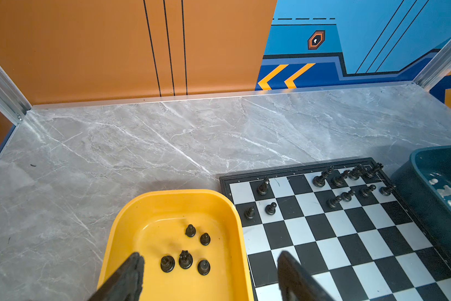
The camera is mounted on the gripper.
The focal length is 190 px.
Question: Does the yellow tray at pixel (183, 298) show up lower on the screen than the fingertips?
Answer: Yes.

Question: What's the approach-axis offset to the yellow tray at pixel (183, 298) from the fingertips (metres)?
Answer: The yellow tray: 0.078 meters.

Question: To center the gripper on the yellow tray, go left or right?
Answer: Left, as far as I can tell.

